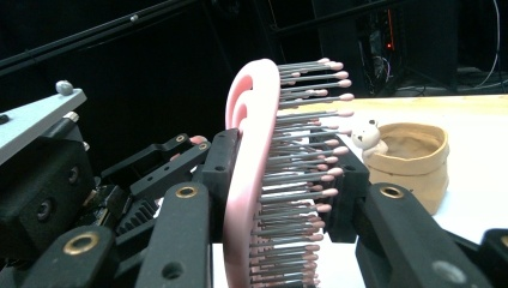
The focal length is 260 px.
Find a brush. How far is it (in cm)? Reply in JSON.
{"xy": [273, 225], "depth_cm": 8.4}
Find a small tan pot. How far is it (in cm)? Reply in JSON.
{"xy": [411, 166], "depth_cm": 23.9}
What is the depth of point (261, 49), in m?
1.49
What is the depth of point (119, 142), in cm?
108.1
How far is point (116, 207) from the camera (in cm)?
12.7
